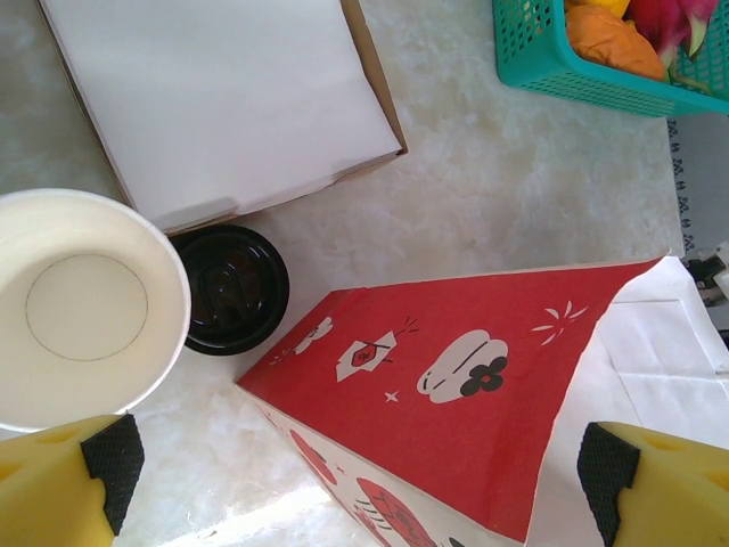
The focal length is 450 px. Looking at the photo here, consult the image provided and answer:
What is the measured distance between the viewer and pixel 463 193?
451 mm

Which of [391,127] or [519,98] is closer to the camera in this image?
[391,127]

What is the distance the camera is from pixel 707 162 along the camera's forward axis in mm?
655

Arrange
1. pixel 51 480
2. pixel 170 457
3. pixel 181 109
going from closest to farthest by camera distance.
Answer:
pixel 51 480
pixel 181 109
pixel 170 457

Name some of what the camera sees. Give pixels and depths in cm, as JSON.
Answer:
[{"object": "stacked lidless cups", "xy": [80, 308], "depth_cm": 25.3}]

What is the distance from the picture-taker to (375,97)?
14.03 inches

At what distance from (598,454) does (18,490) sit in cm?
10.0

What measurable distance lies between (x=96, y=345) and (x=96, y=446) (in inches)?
8.02

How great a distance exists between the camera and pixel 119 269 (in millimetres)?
262

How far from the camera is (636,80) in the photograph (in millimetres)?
420

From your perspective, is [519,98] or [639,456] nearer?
[639,456]

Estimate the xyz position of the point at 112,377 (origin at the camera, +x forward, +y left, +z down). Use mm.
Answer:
(219, 121, 50)

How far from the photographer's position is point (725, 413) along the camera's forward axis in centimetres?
17.9

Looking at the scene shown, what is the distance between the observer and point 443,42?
0.45 m

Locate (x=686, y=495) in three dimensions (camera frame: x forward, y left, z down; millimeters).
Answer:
(66, -49, 32)

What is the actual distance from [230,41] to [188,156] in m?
0.09

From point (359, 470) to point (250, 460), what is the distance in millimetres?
192

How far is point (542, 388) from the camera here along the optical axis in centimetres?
13.7
